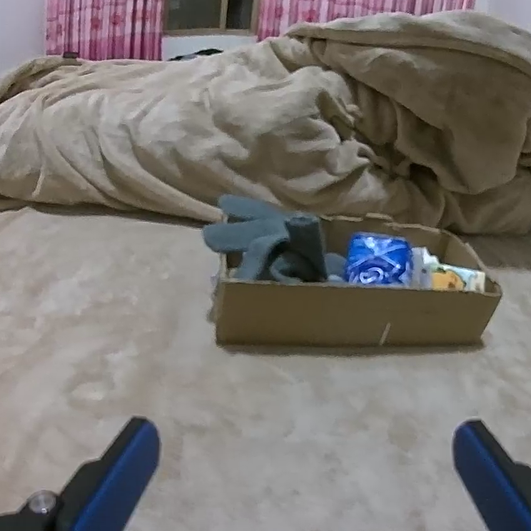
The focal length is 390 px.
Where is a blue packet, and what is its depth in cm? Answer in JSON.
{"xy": [376, 258], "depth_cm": 34.4}
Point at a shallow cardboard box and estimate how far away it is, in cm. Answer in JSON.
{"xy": [321, 314], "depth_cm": 30.2}
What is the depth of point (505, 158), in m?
0.433
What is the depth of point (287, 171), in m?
0.456
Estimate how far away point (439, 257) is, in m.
0.421
